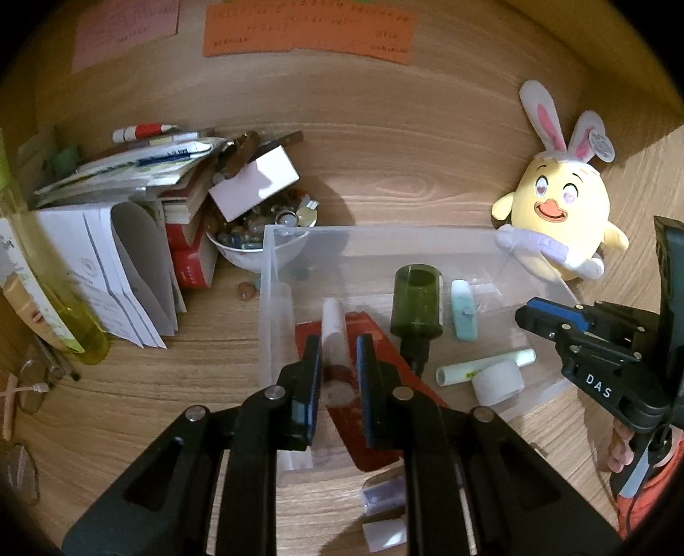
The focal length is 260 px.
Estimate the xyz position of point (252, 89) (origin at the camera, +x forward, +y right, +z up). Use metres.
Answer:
(0.198, -0.087, 0.183)

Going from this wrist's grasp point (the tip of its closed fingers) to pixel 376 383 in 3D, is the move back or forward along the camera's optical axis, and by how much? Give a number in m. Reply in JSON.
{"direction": "back", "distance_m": 0.048}

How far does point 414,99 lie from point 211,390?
13.26 inches

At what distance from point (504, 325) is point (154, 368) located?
0.33 meters

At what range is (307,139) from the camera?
0.25 m

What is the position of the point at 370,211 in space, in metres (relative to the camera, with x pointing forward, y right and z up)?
(0.325, 0.036, 0.083)

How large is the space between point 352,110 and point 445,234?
0.16 meters

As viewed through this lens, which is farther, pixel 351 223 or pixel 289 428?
pixel 351 223

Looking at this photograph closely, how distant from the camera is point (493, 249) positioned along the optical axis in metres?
0.24

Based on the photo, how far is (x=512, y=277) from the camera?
249 millimetres

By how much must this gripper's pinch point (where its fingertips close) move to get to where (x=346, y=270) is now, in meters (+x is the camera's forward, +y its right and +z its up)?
(0.091, 0.005, 0.040)

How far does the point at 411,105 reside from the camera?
0.781ft

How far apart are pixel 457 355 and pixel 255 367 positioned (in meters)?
0.17

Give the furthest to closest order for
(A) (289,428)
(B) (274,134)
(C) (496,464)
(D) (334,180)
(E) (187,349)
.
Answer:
(D) (334,180) → (B) (274,134) → (E) (187,349) → (A) (289,428) → (C) (496,464)

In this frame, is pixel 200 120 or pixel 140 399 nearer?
pixel 140 399

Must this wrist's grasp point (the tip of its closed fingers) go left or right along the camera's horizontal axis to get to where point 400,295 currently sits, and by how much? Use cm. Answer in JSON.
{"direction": "right", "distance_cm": 4.5}

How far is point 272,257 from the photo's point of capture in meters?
0.16

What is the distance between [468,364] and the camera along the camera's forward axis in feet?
0.59

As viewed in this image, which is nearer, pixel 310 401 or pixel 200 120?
pixel 310 401

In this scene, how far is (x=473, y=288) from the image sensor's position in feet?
0.89

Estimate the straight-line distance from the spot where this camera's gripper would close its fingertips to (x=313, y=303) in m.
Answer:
0.11

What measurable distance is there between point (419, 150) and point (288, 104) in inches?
6.25

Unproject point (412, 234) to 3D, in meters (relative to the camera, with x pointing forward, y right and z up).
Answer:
(0.207, 0.058, 0.034)

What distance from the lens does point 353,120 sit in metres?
0.24

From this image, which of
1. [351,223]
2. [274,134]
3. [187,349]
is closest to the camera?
[187,349]

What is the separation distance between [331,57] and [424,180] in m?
0.19

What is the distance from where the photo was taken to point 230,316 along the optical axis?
0.22m
